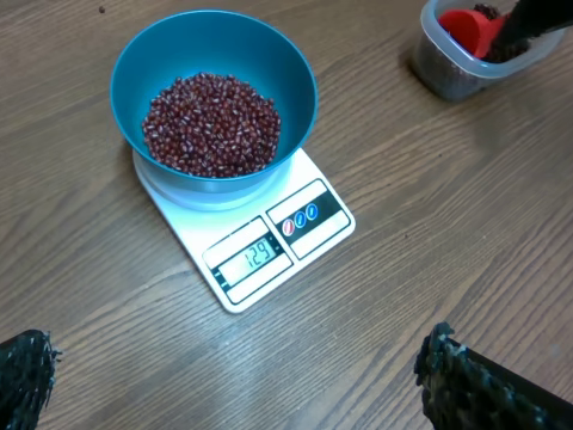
Input: How far to the side of the end effector does the blue bowl at [220, 42] lie? Roughly is fine.
Output: Left by 2cm
Input: How much approach distance remains between the fingertips and the white scale at [254, 232]? Roughly is fine.
Output: 24cm
Input: From the wrist camera, does the white scale at [254, 232] show up left or right of the gripper?
Output: Right
Input: Tell me whether the jaws would still fall short of the blue bowl at [220, 42] once pushed 63cm along their axis. Return a boolean.
Output: False
